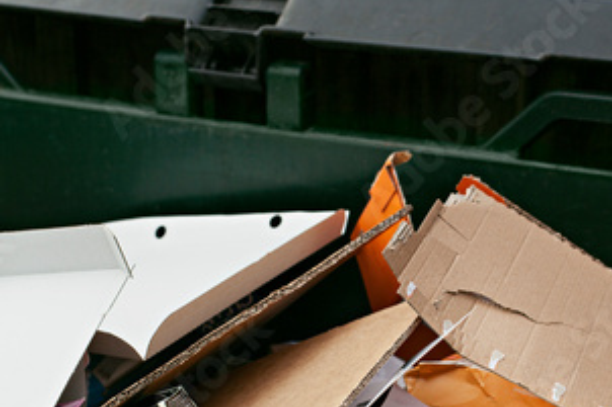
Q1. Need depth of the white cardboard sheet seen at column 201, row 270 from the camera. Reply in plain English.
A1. Measured from the camera, the white cardboard sheet seen at column 201, row 270 is 2.30 meters away.

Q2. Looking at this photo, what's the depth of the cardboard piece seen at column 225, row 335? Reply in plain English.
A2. The distance between the lens and the cardboard piece seen at column 225, row 335 is 2.16 meters.

